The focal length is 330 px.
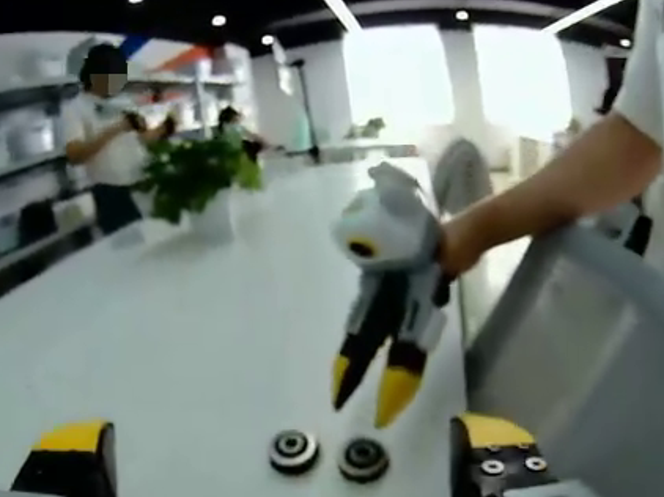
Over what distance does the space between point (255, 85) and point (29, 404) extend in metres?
5.458

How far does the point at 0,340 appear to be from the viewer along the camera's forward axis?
0.428 m

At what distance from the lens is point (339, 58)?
4.698 metres

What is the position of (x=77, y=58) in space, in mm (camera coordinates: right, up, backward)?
(-1864, 1545, -1724)

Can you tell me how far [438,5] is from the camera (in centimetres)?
365.1

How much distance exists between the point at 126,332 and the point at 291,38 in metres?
5.607

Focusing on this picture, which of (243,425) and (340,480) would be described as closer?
(340,480)

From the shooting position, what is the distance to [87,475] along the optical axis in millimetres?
54

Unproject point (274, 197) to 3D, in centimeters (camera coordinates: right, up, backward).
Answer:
(-22.1, 20.2, -129.0)

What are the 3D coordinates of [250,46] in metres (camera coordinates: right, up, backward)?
(-1.171, 3.323, -4.635)

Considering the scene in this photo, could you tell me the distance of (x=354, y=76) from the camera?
15.506ft

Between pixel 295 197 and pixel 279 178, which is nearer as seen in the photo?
pixel 295 197

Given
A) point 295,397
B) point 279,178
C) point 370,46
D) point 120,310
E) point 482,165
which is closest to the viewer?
point 295,397

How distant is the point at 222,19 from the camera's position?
3.392m

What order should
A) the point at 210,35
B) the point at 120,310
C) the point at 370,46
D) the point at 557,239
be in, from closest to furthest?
1. the point at 557,239
2. the point at 120,310
3. the point at 210,35
4. the point at 370,46

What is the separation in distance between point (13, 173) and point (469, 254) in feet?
8.401

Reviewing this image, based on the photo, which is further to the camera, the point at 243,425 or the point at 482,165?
the point at 482,165

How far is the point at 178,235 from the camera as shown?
97.0cm

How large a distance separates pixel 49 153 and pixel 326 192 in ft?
6.055

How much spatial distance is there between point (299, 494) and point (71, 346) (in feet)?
1.524

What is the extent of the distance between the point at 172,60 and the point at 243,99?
4.459 feet

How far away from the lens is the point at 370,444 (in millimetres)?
247

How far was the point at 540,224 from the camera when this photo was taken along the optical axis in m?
0.287
